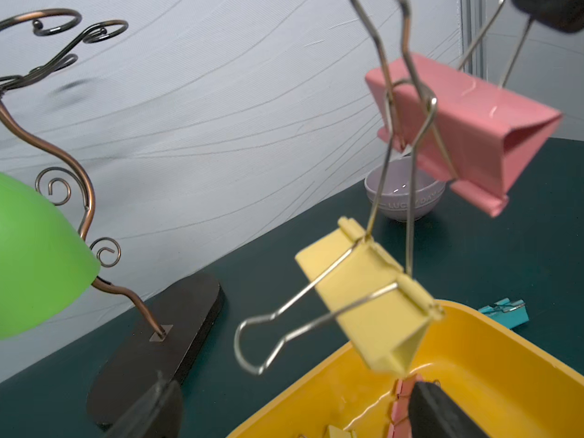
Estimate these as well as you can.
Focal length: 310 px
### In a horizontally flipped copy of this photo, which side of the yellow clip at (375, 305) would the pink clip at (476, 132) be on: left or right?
Left.

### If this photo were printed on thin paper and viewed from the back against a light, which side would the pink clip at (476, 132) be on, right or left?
Left.

